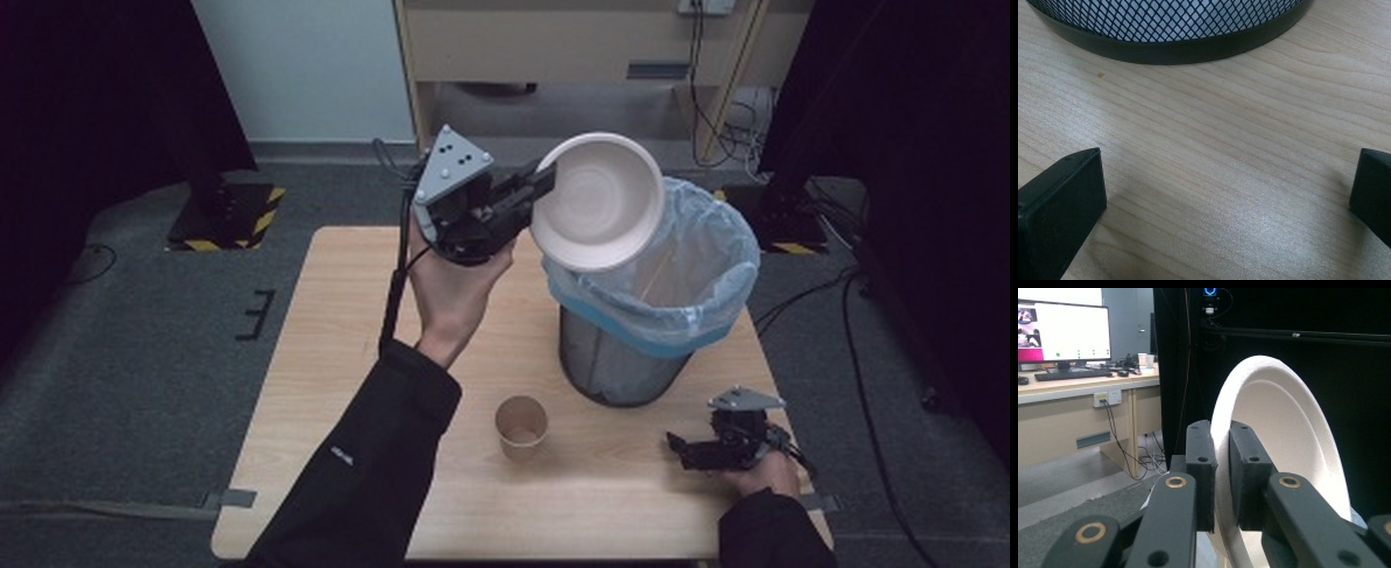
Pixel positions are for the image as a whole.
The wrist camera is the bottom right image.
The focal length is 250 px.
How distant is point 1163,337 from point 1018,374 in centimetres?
89.5

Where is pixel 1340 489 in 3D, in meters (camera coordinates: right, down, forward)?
(0.102, 0.046, 0.196)

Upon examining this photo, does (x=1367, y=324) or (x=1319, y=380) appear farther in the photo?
(x=1319, y=380)

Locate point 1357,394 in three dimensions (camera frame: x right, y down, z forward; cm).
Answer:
(58.1, -12.6, 98.7)

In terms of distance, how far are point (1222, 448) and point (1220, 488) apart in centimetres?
1.6

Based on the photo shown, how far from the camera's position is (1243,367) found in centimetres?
16.2

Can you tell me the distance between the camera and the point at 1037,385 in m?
1.282

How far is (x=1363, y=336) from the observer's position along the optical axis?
908 millimetres

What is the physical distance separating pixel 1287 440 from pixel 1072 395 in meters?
1.389

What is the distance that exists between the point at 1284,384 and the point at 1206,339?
1303mm

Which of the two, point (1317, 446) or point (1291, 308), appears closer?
point (1317, 446)

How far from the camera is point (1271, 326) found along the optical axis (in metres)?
1.155

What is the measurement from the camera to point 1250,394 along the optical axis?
0.188 meters

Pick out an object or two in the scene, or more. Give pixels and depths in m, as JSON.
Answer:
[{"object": "wooden desk", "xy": [1031, 393], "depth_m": 1.198}, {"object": "bowl", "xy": [1286, 433], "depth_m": 0.212}]

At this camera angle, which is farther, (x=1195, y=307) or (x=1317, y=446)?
(x=1195, y=307)

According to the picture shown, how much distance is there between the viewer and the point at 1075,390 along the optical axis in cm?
134.2

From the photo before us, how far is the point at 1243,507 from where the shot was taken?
0.272ft

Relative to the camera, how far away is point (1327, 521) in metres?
0.058
